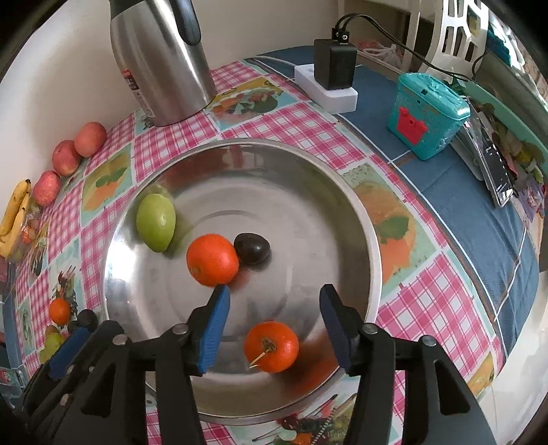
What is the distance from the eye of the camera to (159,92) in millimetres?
211

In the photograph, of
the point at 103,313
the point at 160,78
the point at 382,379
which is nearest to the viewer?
the point at 382,379

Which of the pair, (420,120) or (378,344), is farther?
(420,120)

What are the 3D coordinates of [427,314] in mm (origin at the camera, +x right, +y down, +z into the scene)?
(130, 67, 132)

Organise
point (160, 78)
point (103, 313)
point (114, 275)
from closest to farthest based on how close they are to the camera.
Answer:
point (103, 313)
point (114, 275)
point (160, 78)

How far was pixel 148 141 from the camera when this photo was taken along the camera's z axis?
25.2 cm

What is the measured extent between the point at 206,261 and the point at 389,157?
0.212 m

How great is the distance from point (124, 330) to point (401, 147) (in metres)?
0.346

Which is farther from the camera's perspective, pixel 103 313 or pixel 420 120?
pixel 420 120

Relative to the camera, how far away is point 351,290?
13.7cm

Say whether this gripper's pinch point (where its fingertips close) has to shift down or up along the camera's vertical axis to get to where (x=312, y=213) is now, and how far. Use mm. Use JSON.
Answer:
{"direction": "up", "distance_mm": 55}

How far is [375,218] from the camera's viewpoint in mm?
172

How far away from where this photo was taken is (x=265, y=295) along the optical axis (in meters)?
0.159

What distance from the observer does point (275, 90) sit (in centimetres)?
26.3

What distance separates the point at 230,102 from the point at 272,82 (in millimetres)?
82

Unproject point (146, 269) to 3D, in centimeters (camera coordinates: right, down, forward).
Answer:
(-12.3, 3.3, 17.6)

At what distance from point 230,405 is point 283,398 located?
0.124 feet

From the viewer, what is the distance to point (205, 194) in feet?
0.649

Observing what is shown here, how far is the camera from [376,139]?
209mm

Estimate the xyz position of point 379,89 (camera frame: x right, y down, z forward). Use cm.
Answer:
(17.9, -24.5, 25.6)

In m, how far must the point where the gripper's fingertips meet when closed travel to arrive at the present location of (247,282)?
0.041

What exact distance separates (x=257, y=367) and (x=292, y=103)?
11.64 inches

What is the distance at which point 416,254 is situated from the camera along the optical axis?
154 mm

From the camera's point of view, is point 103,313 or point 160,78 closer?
point 103,313

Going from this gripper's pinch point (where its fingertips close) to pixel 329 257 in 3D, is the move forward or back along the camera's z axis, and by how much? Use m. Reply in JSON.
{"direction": "forward", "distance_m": 0.031}

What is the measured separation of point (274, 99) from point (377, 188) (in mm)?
189

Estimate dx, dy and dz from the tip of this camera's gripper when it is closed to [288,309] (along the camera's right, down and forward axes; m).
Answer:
(0.011, 0.020, 0.023)
